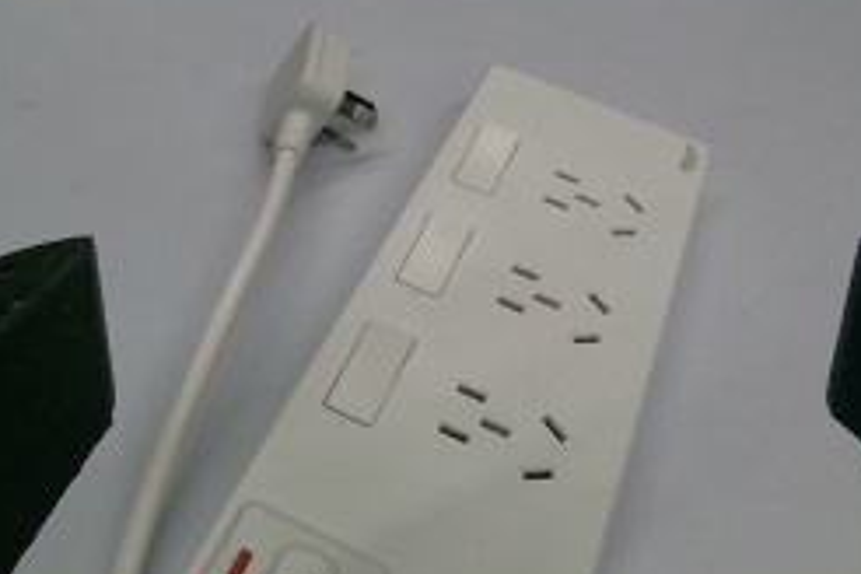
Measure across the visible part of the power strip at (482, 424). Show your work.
Actual size ~ 8.3 cm
Edge pixels: (331, 335), (611, 501)
Apparent size = sqrt((611 - 331)**2 + (501 - 335)**2) = 326 px
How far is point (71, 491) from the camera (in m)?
0.198
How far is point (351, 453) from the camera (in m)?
0.187
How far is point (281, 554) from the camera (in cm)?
17.0
